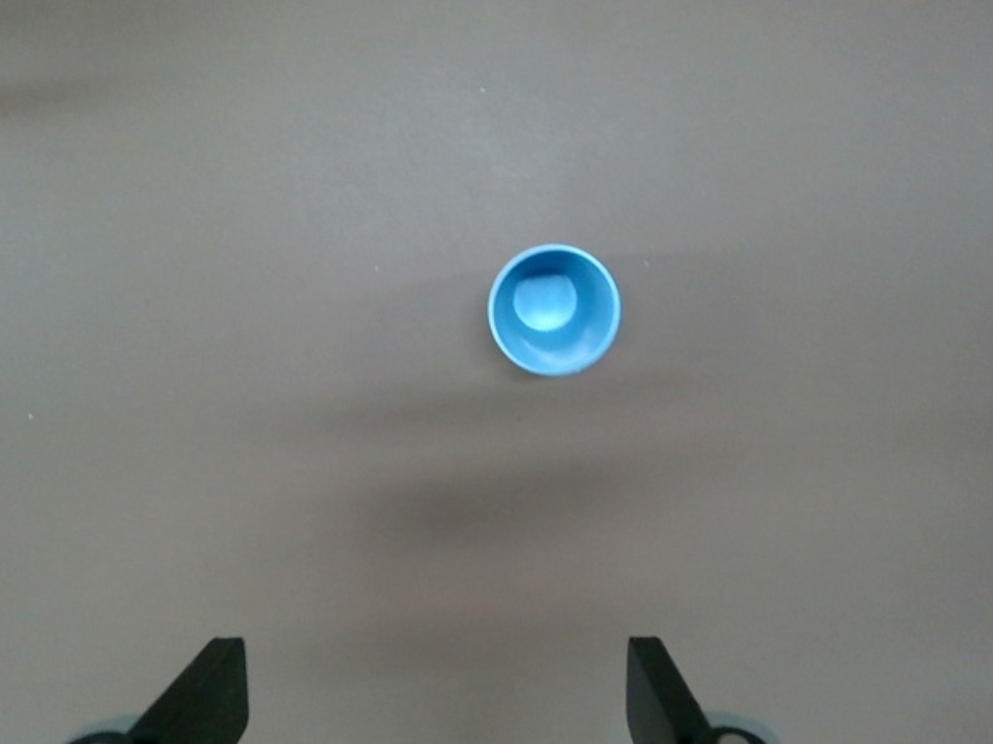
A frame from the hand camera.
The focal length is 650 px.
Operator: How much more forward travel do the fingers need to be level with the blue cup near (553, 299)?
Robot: 13.2 inches
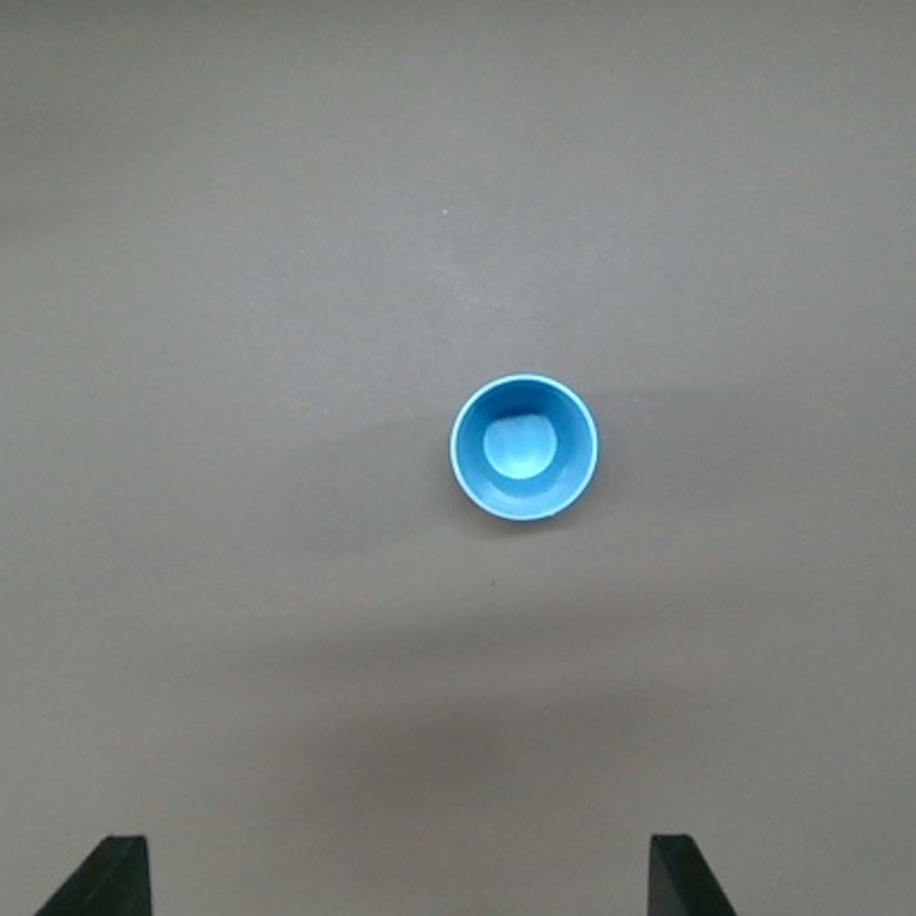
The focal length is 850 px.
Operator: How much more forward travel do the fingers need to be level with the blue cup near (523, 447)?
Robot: 16.2 inches
